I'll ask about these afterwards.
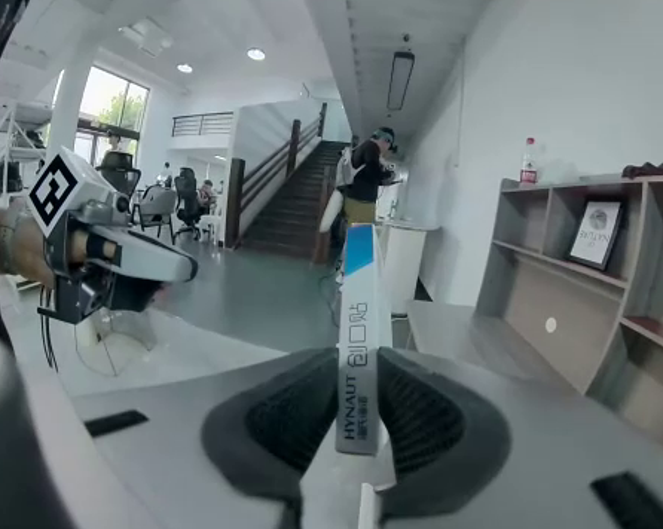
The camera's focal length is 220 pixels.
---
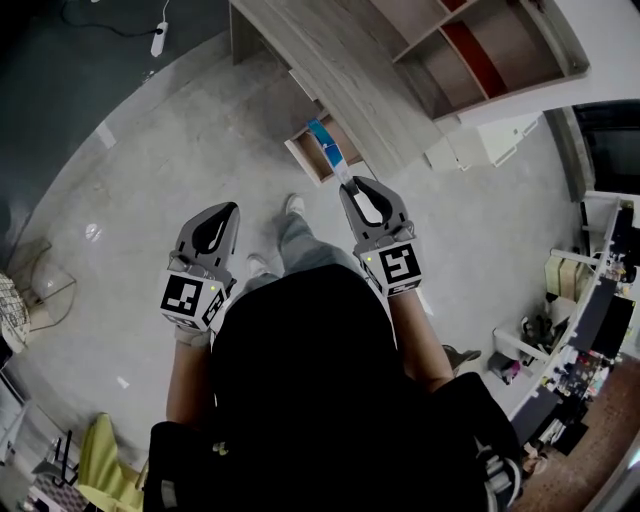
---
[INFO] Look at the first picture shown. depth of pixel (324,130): 5.24 metres
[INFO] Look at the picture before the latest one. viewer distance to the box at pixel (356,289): 0.13 metres
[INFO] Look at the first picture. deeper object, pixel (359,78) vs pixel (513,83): pixel (359,78)
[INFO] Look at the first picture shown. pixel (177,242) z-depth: 3.01 metres
